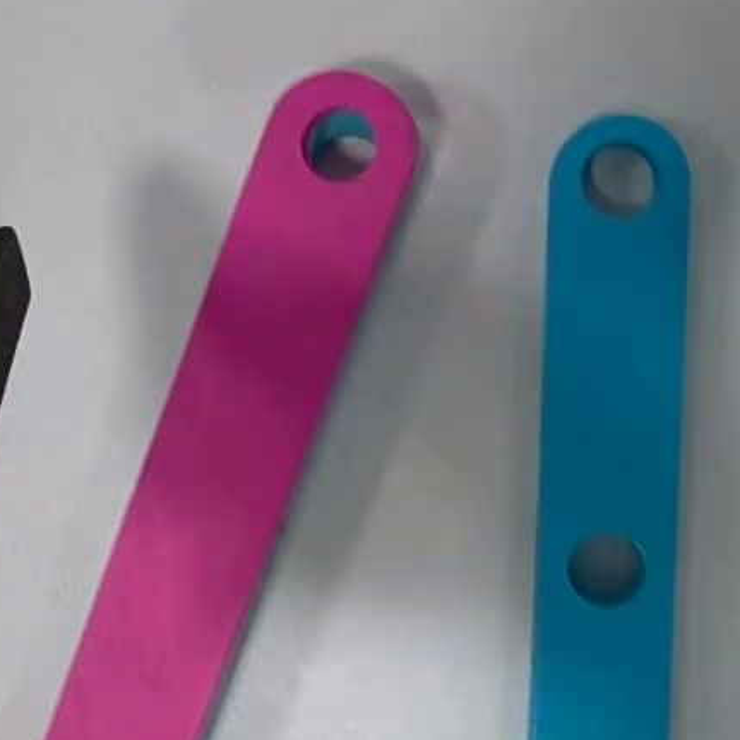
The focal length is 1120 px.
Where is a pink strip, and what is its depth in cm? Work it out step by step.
Position in the image: (316, 223)
Opposite edges: (142, 470), (281, 520)
Span in the image = sqrt((281 - 142)^2 + (520 - 470)^2) = 148 px
Actual span: about 1.9 cm
Depth = focal length * actual span / span in the image = 1120 * 1.9 / 148 = 14.4 cm
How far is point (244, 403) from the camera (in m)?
0.144
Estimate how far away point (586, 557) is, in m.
0.146
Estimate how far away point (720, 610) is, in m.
0.149
